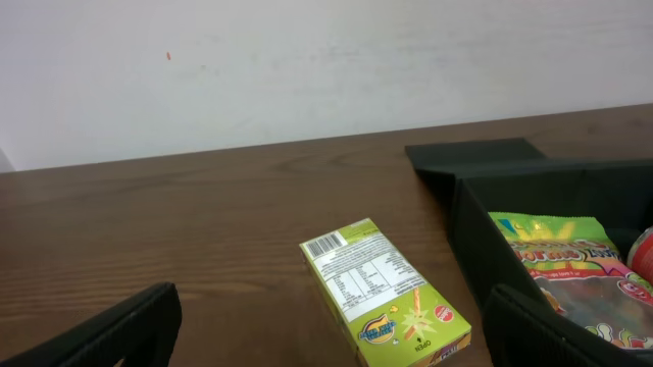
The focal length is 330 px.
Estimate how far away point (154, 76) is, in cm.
54.4
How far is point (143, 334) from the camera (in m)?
0.078
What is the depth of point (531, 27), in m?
0.541
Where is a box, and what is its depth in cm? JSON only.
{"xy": [404, 327], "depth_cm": 24.1}
